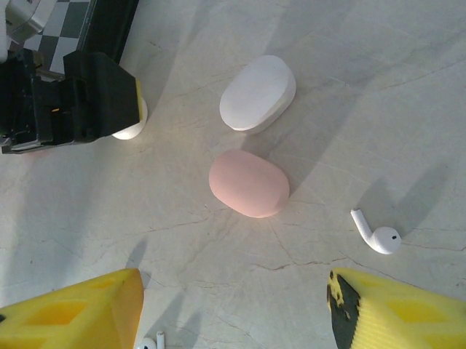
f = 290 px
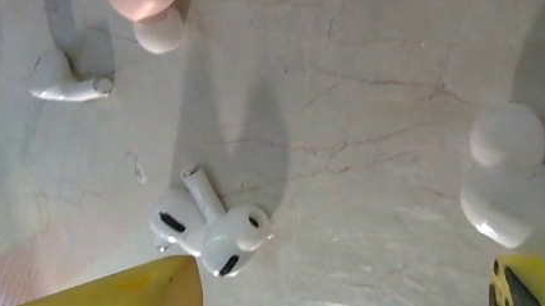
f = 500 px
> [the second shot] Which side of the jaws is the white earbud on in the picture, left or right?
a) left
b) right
a
